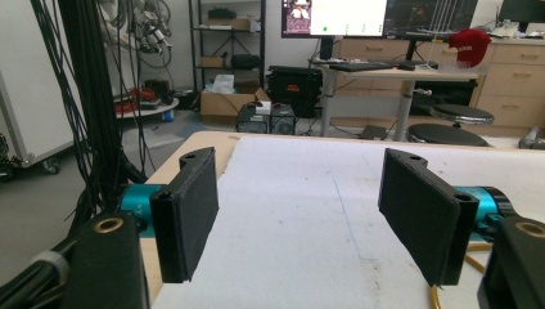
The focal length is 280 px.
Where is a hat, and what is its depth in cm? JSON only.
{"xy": [469, 41], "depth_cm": 148.7}
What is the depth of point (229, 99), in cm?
253.6
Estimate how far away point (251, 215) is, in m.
0.263
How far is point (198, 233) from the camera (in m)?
0.087
